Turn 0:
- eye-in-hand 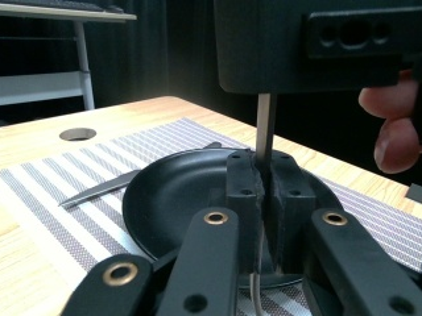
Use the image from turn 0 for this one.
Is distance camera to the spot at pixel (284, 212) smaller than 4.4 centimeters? No
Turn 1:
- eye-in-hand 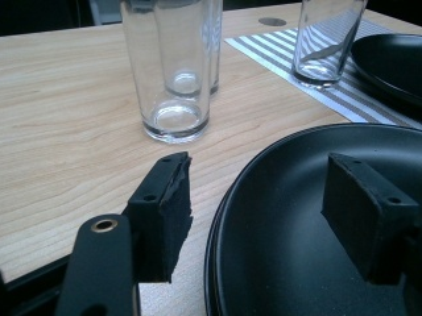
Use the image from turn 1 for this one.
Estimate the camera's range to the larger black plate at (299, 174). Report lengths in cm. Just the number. 18.3
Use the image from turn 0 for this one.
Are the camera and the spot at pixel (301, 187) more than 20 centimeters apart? No
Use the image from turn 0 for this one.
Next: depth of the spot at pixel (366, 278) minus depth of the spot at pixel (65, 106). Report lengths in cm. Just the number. -203.0
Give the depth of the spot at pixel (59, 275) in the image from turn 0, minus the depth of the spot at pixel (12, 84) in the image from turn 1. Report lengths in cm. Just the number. -8.6
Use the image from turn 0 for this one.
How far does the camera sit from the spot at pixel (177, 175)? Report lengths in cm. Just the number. 32.8
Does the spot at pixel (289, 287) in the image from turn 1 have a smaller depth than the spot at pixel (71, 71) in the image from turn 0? Yes
